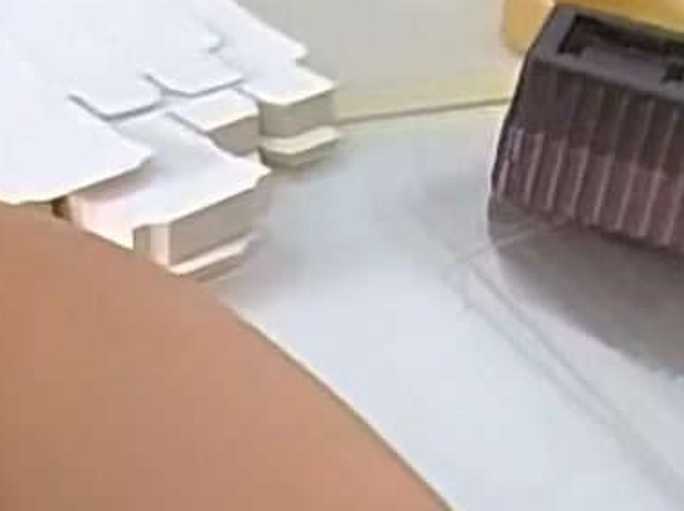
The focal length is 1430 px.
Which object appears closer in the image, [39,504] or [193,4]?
[39,504]

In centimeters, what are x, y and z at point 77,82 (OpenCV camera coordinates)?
(-9.5, -6.2, 51.1)

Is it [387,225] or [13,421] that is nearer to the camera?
[13,421]

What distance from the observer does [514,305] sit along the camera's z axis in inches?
18.23

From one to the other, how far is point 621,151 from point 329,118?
11.2cm

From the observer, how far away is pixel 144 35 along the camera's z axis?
540 mm

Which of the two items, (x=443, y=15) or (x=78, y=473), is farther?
(x=443, y=15)

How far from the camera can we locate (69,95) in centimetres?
51.1

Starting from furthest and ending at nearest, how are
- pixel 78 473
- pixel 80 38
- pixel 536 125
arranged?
pixel 80 38 > pixel 536 125 > pixel 78 473

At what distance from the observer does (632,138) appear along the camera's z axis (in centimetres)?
45.7

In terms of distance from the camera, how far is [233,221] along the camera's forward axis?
17.08 inches

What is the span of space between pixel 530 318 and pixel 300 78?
12.5cm

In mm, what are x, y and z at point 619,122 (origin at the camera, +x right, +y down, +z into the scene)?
(88, -42, 456)

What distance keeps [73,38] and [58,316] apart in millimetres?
300

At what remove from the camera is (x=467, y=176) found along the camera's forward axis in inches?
19.02

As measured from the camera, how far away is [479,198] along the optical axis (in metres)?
0.480

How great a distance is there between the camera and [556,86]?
0.457 m

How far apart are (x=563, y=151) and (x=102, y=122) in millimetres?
157

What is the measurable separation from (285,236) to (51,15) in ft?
0.491

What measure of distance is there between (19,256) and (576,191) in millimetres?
246

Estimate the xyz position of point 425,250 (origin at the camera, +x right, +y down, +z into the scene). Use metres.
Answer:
(0.027, -0.001, 0.465)

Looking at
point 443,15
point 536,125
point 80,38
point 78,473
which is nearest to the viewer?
point 78,473

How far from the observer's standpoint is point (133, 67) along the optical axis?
519mm
